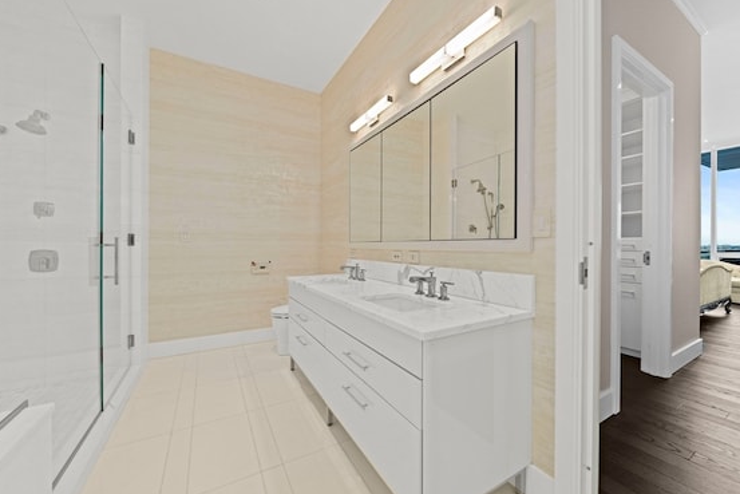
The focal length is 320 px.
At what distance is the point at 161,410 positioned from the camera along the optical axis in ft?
6.65

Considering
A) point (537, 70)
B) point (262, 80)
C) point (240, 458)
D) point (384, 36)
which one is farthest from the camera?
point (262, 80)

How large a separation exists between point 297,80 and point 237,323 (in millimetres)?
2534

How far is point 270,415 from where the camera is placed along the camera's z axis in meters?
1.93

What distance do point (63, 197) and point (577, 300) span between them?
2613 millimetres

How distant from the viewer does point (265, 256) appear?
11.1ft

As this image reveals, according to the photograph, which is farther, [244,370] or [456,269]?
[244,370]

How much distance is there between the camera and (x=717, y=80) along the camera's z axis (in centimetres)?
358

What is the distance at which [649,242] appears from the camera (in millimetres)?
2295

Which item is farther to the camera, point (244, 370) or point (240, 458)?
point (244, 370)

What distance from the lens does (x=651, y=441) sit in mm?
1545

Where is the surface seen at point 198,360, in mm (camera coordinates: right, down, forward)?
(-1470, 988, 2860)

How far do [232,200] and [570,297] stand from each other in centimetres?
301

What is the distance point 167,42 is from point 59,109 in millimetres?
1348

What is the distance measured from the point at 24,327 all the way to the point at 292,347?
1.38 metres

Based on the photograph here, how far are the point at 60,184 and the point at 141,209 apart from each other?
36.2 inches

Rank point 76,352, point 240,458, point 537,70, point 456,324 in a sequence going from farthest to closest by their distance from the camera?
point 76,352 > point 240,458 > point 537,70 > point 456,324

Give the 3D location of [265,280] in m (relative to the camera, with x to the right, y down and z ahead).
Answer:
(-1.06, 0.35, 3.38)

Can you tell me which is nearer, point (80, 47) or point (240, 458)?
point (240, 458)

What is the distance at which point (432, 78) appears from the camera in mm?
1903

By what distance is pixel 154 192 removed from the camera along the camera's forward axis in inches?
116

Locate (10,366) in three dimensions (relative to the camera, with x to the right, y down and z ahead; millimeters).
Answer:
(-1593, 532, 1515)

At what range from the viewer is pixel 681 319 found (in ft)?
7.91
